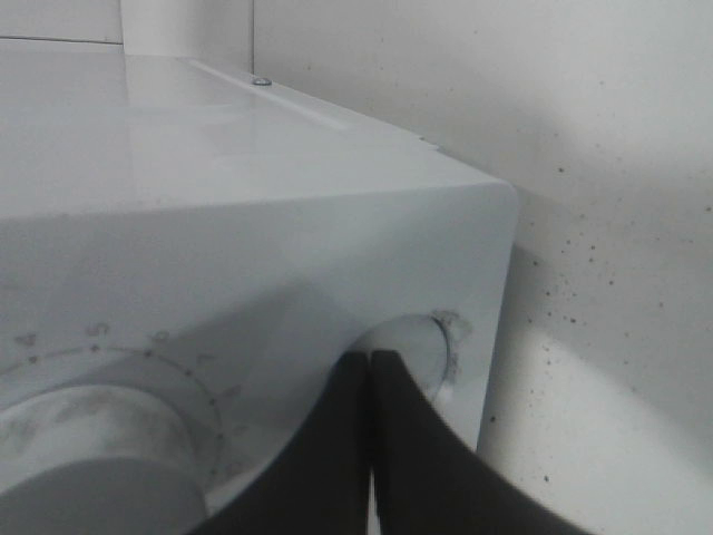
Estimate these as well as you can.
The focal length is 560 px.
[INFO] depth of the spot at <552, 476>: 14 centimetres
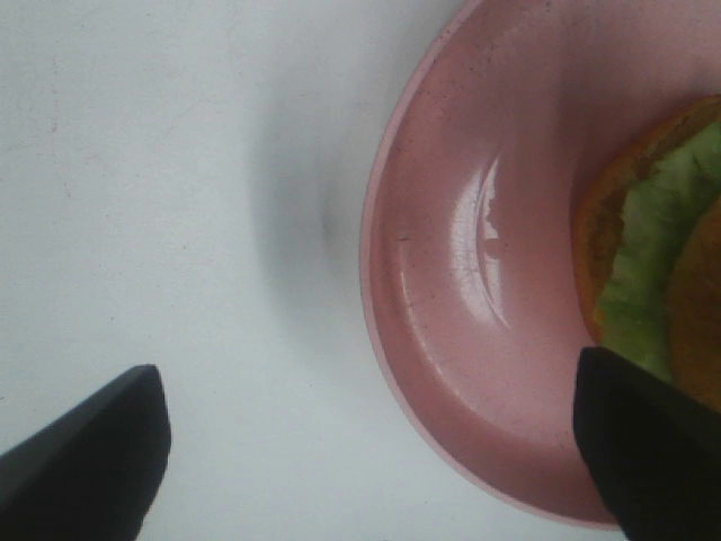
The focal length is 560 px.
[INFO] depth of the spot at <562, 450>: 21 centimetres
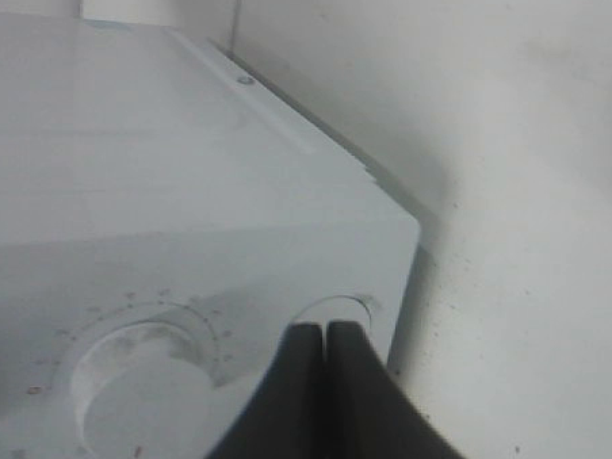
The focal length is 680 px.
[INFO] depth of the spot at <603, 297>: 18 centimetres
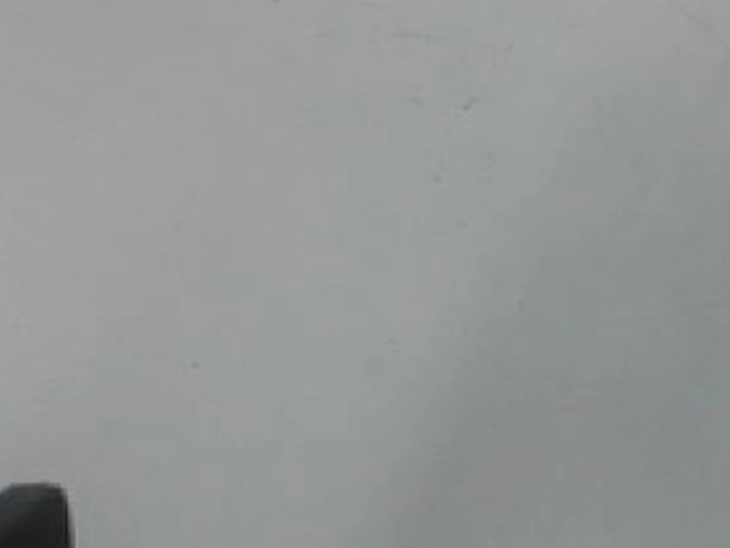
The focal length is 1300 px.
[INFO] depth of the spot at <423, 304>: 35 centimetres
